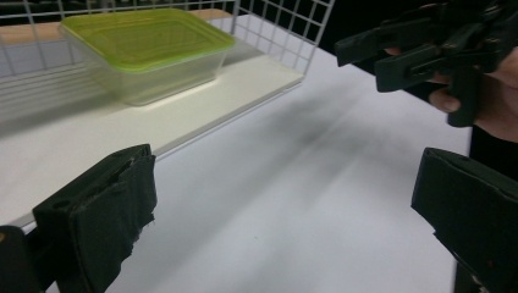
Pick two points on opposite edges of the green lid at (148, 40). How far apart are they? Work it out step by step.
Actual span ≈ 14.5 cm
Edges: (87, 45), (226, 34)
Span in the image = √((226 - 87)² + (45 - 34)²) = 139 px
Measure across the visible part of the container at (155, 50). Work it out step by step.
Actual span ≈ 14.1 cm
Edges: (86, 62), (227, 50)
Span in the image = √((227 - 86)² + (62 - 50)²) = 142 px
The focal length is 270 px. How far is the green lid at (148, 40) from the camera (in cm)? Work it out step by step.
Depth = focal length · actual span / span in the image = 270 · 14.5 / 139 = 28.2 cm
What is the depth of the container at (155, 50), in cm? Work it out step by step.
Depth = focal length · actual span / span in the image = 270 · 14.1 / 142 = 26.8 cm
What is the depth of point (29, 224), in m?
0.165
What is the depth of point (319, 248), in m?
0.209
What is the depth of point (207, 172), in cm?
23.9
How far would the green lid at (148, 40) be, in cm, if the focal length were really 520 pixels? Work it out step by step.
Depth = focal length · actual span / span in the image = 520 · 14.5 / 139 = 54.2 cm
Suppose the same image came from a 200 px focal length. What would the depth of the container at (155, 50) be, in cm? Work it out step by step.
Depth = focal length · actual span / span in the image = 200 · 14.1 / 142 = 19.9 cm
